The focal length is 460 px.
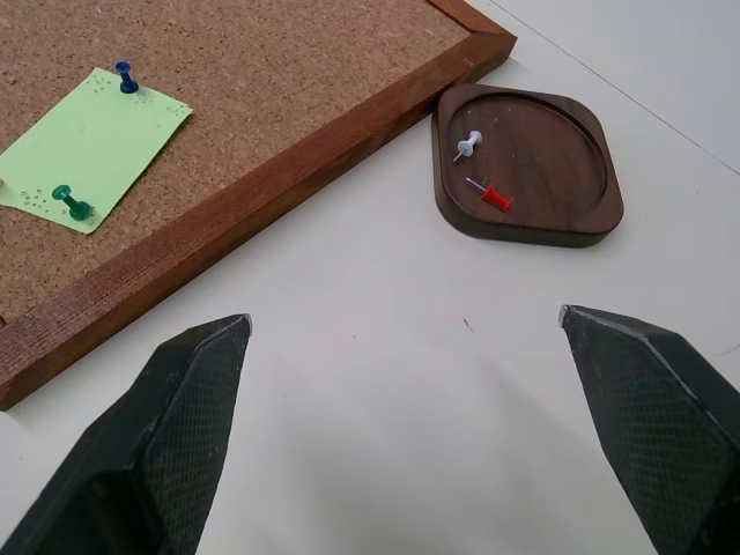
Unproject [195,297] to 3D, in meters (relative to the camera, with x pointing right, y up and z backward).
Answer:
(-0.065, -0.007, -0.177)

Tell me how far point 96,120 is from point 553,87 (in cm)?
24.4

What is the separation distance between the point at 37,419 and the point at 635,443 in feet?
0.561

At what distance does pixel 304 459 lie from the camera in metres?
0.151

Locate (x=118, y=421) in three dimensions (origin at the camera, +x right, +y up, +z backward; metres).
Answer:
(-0.033, -0.019, -0.061)

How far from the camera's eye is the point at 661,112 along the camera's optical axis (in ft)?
0.903

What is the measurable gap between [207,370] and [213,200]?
0.390ft

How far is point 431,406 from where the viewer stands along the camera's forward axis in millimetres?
168

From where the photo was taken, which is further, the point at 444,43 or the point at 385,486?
the point at 444,43

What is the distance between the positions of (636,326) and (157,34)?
0.805 feet

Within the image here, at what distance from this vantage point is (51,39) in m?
0.213

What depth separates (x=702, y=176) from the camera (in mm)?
252

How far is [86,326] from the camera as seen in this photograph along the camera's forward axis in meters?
0.152

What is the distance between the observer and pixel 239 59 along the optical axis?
0.223 m

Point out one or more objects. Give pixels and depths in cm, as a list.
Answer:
- green pin (69,205): 16.6 cm
- red pin (491,197): 20.2 cm
- green note (91,146): 18.8 cm
- white pin (468,143): 21.4 cm
- dark blue pin (125,79): 20.0 cm
- tray (584,208): 21.3 cm

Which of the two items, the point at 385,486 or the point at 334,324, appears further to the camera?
the point at 334,324

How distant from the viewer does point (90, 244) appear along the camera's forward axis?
0.169m

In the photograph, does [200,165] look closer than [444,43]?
Yes
